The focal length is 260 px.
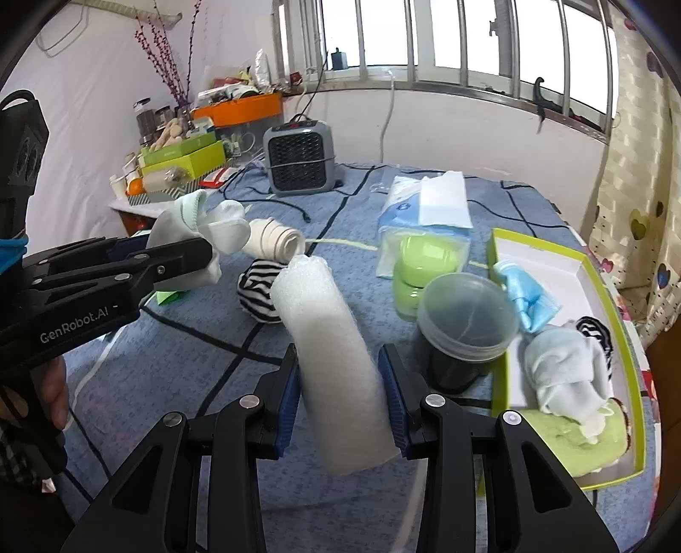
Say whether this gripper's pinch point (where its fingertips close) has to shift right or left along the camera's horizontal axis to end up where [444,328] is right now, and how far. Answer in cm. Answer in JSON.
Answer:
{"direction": "right", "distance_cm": 6.0}

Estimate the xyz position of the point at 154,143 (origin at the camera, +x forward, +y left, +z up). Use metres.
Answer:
(0.735, 0.729, 0.567)

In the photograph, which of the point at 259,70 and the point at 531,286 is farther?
the point at 259,70

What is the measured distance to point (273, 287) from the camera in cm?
12.5

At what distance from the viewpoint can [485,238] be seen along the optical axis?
308 mm

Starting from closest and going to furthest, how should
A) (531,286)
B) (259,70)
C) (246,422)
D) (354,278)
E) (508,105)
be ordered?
(246,422)
(531,286)
(354,278)
(508,105)
(259,70)

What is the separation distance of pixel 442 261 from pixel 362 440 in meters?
0.14

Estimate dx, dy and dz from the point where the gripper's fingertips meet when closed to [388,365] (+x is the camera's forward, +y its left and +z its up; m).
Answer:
(-0.030, -0.019, 0.005)

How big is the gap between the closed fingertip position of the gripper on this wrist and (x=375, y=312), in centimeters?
10.4

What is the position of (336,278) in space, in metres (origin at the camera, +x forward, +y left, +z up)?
(0.263, 0.001, 0.007)

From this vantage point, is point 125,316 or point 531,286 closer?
point 125,316

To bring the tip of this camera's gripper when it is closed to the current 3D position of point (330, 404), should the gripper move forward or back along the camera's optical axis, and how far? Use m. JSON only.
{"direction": "back", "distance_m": 0.040}

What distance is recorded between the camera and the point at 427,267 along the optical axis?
18.3 centimetres

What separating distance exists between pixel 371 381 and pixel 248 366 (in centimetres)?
13.1

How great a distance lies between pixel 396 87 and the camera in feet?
1.75

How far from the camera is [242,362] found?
0.20 metres

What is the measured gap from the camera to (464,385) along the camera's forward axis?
0.515 ft

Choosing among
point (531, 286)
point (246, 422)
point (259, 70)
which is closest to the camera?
point (246, 422)

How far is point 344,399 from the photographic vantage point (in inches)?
3.51

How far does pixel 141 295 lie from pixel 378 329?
0.17 metres

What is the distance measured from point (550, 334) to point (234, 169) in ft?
2.23

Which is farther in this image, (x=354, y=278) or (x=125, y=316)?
(x=354, y=278)

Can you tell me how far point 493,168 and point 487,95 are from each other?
0.20 metres

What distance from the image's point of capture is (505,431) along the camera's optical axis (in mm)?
56

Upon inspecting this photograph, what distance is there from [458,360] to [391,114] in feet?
2.24

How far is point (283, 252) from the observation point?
263mm

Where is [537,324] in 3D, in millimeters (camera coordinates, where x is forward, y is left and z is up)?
(136, -133, -26)
